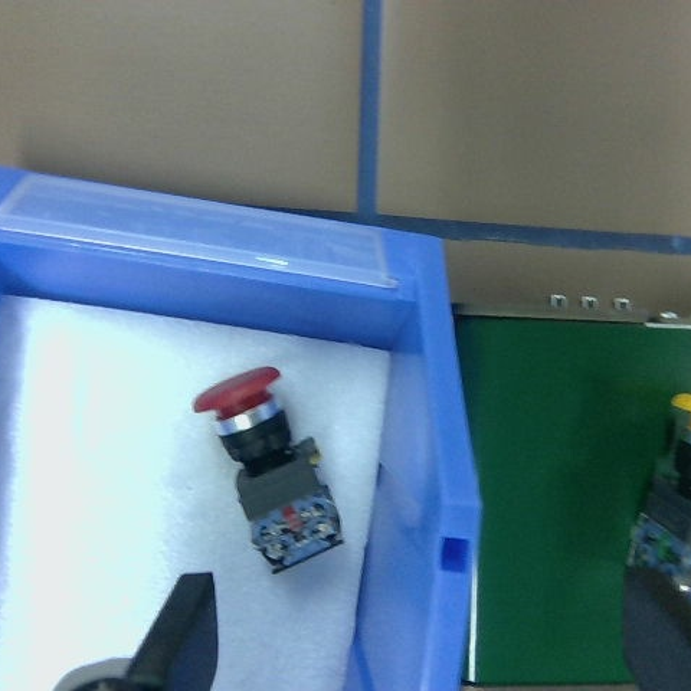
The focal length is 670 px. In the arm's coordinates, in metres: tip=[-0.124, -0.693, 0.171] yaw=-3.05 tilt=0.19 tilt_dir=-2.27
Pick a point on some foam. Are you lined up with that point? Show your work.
Foam: at (107, 490)
Where the gripper would land: (351, 484)
Gap right in the picture ≈ -0.104 m
Gap up in the picture ≈ 0.002 m
Picture right, in the arm's axes = (cos(yaw), sin(yaw)) = (cos(-3.05), sin(-3.05)) = (-0.996, -0.091)
Picture up, in the arm's axes = (-sin(yaw), cos(yaw)) = (0.091, -0.996)
Move = gap right × picture right + gap up × picture up = -0.104 × (-0.996, -0.091) + 0.002 × (0.091, -0.996) = (0.104, 0.007) m
Goal = tip + move = (-0.124, -0.693) + (0.104, 0.007) = (-0.020, -0.686) m
Length of the move = √(0.104² + 0.007²) = 0.104 m
Lined up (within 0.02 m)? 0.104 ≥ 0.02, so no
